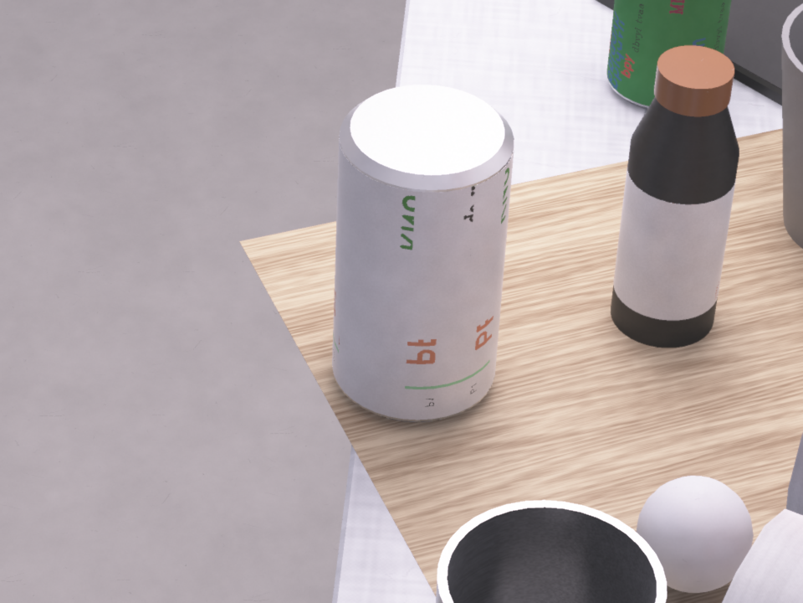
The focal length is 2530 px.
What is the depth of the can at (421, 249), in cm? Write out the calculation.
Actual size ≈ 13.3 cm
Endpoints: (415, 422), (428, 85)
Size in pixels = √((428 − 415)² + (422 − 85)²) = 337 px
Distance = focal length × actual size ÷ size in pixels = 2530 × 13.3 ÷ 337 = 99.8 cm
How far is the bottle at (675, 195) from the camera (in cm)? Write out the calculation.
Actual size ≈ 4.3 cm
Endpoints: (625, 189), (731, 203)
Size in pixels = √((731 − 625)² + (203 − 189)²) = 107 px
Distance = focal length × actual size ÷ size in pixels = 2530 × 4.3 ÷ 107 = 101.7 cm
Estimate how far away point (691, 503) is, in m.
0.916
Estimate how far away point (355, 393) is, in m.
1.004
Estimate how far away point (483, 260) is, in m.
0.962
